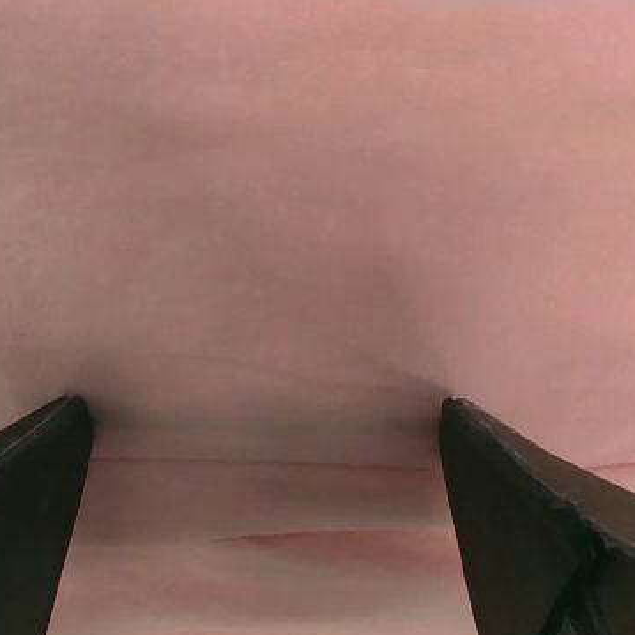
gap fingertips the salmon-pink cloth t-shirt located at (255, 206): 4.4 centimetres
